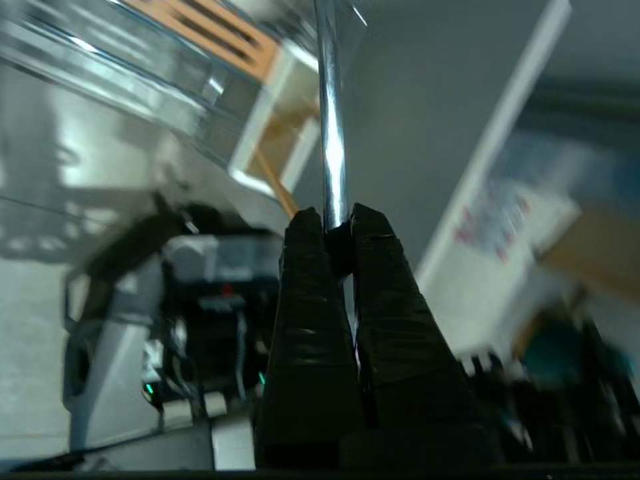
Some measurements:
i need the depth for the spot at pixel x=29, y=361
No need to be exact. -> 100 cm
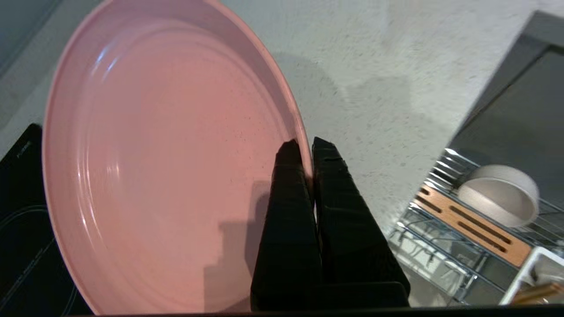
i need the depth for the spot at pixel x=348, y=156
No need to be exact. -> 34 cm
